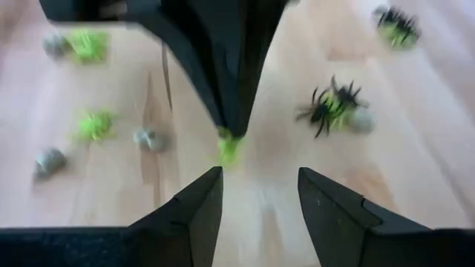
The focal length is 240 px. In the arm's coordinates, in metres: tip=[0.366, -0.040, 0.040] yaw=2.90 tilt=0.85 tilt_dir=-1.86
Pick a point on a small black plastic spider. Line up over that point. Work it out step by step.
Small black plastic spider: pixel (319, 110)
Where the gripper would land: (253, 200)
Gap right in the image ≈ 0.049 m
Gap up in the image ≈ 0.063 m
Image right, in the arm's axes = (cos(yaw), sin(yaw)) = (cos(2.90), sin(2.90)) = (-0.971, 0.239)
Image up, in the arm's axes = (-sin(yaw), cos(yaw)) = (-0.239, -0.971)
Move = gap right × image right + gap up × image up = 0.049 × (-0.971, 0.239) + 0.063 × (-0.239, -0.971) = (-0.063, -0.049) m
Target = tip + move = (0.366, -0.040) + (-0.063, -0.049) = (0.303, -0.089) m
Length of the move = √((-0.063)² + (-0.049)²) = 0.080 m
Already lined up (within 0.02 m)? 0.080 ≥ 0.02, so no
